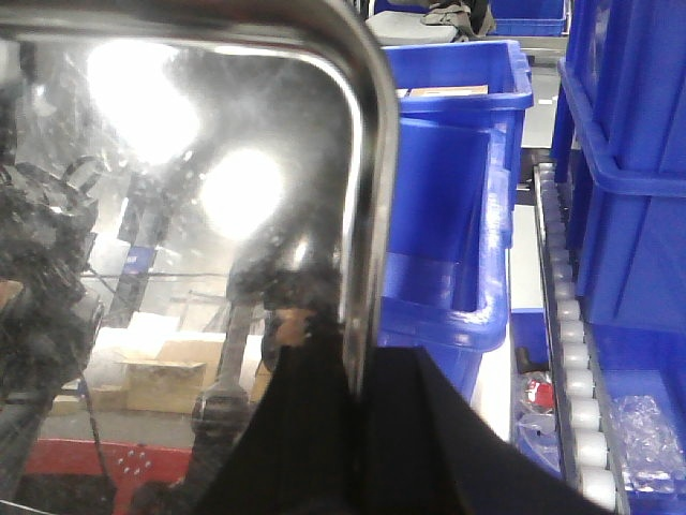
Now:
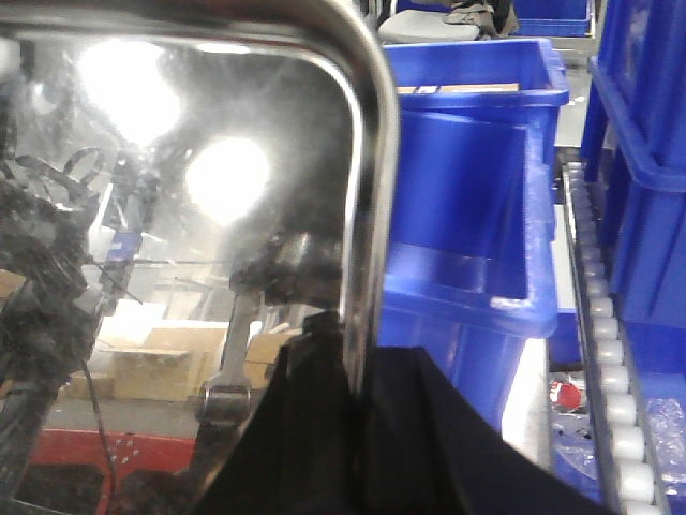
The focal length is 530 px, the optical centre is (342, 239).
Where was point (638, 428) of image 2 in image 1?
[601, 433]
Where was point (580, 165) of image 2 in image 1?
[551, 166]
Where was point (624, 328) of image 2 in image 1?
[590, 331]
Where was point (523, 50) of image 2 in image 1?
[492, 53]
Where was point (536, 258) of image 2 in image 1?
[492, 266]
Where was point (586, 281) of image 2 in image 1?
[554, 284]
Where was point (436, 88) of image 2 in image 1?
[407, 91]
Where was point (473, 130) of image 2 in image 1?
[438, 134]
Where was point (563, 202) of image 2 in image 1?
[534, 203]
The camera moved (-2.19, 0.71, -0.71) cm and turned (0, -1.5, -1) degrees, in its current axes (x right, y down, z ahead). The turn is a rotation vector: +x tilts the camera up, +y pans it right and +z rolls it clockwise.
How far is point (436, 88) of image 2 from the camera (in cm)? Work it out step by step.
Same point in image 1: (407, 91)
Lens distortion: small
Without the rotation = (407, 91) rotated by (0, 1.5, 1) degrees = (424, 92)
Shift in x = 424 - 436 = -12 px
Pixels from centre = 424 - 342 = 82 px
Depth = (focal length * move right - pixels from centre * move ahead) / shift = (530 * (-2.19) - 82 * (-0.71)) / (-12) = (-1160.7 - (-58.22)) / (-12) = -1102.48 / (-12) = 91.9 cm
